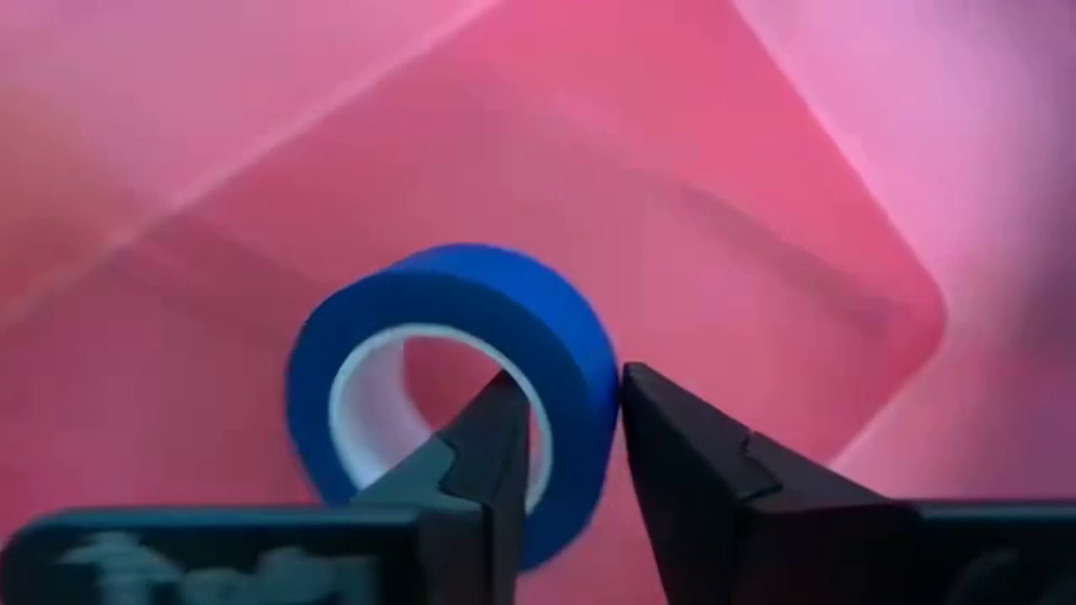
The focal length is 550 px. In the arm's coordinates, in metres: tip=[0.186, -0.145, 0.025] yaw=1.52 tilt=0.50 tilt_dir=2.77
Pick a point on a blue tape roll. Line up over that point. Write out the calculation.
Blue tape roll: at (448, 395)
Where the gripper would land: (589, 392)
Offset right in the image ≈ -0.027 m
Offset up in the image ≈ -0.002 m
Image right, in the arm's axes = (cos(yaw), sin(yaw)) = (cos(1.52), sin(1.52)) = (0.051, 0.999)
Image up, in the arm's axes = (-sin(yaw), cos(yaw)) = (-0.999, 0.051)
Move = offset right * image right + offset up * image up = -0.027 * (0.051, 0.999) + (-0.002) * (-0.999, 0.051) = (0.001, -0.027) m
Target = tip + move = (0.186, -0.145) + (0.001, -0.027) = (0.187, -0.172) m
Length of the move = sqrt(0.001^2 + (-0.027)^2) = 0.027 m
Lined up before moving (within 0.02 m)? 0.027 >= 0.02, so no
